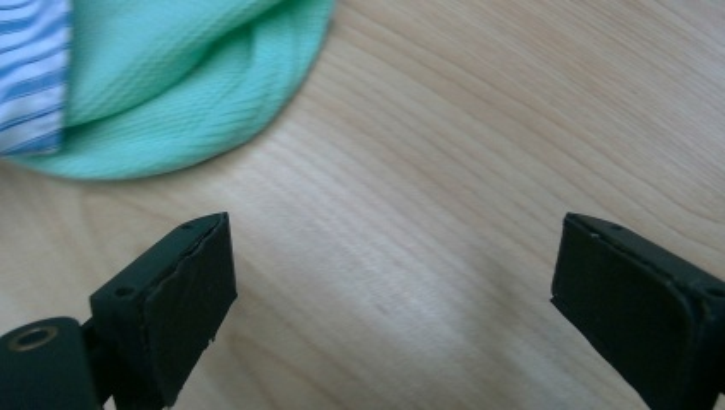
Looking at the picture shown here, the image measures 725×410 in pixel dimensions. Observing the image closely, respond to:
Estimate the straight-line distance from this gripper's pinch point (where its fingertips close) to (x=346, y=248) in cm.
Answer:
1.6

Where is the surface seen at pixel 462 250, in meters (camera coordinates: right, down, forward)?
(0.032, 0.014, 0.117)

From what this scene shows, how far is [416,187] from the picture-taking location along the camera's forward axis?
0.408ft

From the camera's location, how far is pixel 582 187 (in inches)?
5.04

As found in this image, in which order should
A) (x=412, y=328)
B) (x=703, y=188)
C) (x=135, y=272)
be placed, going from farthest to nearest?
(x=703, y=188) > (x=412, y=328) > (x=135, y=272)

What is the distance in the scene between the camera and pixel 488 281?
114 millimetres

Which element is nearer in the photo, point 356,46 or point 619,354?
point 619,354

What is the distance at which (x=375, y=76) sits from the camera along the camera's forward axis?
0.139m

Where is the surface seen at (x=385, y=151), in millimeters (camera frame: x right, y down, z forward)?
(8, -18, 129)

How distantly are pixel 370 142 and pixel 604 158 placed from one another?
0.084 metres

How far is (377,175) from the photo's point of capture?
0.125m

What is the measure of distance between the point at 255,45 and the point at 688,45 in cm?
17.4

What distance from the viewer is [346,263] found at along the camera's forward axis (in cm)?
11.4

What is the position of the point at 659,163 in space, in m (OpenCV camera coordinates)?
(0.107, -0.015, 0.133)

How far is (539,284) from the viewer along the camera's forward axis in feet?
0.377

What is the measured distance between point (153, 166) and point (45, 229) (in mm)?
37

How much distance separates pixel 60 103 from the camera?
111 millimetres

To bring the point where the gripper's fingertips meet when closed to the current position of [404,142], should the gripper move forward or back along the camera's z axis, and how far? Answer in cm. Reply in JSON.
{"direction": "forward", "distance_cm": 1.8}

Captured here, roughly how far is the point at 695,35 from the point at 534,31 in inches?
2.71

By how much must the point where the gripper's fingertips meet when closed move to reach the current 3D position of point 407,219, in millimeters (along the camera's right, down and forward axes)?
(6, -2, 8)

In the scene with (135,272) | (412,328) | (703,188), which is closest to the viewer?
(135,272)

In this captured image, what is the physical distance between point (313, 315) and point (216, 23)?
0.325 feet

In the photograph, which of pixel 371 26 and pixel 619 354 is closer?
pixel 619 354

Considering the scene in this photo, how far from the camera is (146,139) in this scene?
0.386 feet

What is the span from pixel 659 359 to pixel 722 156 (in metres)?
0.119

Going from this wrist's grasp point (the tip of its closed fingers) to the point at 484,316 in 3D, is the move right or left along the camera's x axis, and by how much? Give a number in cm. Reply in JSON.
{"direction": "right", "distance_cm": 2.8}

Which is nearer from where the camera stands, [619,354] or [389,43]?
[619,354]
